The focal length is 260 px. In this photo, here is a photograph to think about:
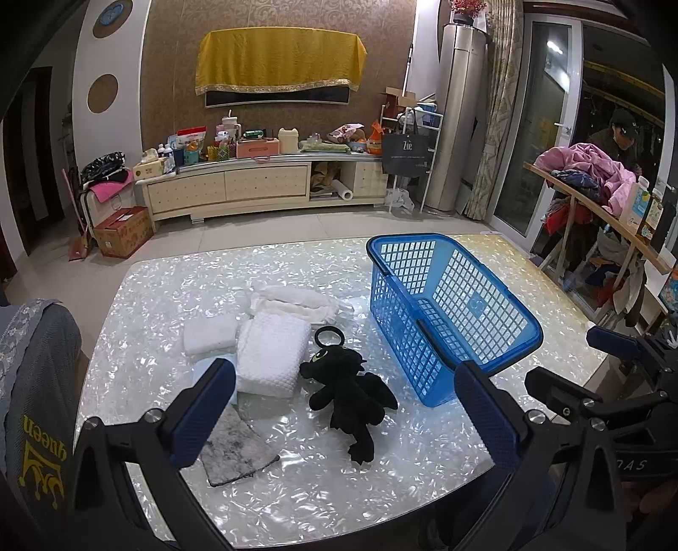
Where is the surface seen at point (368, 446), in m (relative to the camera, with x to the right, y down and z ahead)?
(0.030, 0.192, 0.261)

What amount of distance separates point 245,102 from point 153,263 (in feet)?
4.927

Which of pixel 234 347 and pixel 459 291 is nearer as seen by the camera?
pixel 234 347

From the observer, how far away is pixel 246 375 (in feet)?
0.985

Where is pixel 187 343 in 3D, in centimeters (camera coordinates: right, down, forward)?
(-24.2, 9.2, 34.3)

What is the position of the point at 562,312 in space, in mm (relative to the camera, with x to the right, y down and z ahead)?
(596, 78, 518)

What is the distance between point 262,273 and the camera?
0.525 metres

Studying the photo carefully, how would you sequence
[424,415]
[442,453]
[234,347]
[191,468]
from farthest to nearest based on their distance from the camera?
[234,347] → [424,415] → [442,453] → [191,468]

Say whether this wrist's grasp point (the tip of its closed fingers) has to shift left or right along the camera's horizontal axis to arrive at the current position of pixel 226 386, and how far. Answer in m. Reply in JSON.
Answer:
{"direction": "left", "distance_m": 0.049}

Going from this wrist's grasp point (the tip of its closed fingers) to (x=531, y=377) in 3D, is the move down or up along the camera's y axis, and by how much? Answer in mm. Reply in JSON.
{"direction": "down", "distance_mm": 20}

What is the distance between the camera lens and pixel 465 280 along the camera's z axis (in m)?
0.421

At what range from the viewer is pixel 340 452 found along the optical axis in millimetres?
271

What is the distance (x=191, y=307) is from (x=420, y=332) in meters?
0.399

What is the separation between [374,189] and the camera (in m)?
1.871

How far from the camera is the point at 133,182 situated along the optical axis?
132.5cm

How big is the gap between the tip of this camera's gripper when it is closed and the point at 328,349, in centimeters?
21.3

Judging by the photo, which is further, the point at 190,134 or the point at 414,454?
the point at 190,134

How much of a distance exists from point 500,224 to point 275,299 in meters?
2.249

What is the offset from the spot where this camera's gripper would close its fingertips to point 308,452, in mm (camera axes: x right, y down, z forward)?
(-43, 171, 135)

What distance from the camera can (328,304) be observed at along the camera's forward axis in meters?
0.440

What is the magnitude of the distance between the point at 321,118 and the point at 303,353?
187.4cm

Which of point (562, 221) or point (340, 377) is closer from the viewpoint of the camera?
point (340, 377)

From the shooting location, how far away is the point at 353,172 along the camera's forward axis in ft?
5.789

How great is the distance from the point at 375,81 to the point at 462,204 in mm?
1310

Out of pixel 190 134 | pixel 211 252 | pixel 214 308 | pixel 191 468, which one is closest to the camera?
pixel 191 468

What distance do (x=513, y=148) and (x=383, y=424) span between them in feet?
7.841

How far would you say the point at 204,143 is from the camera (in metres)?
1.433
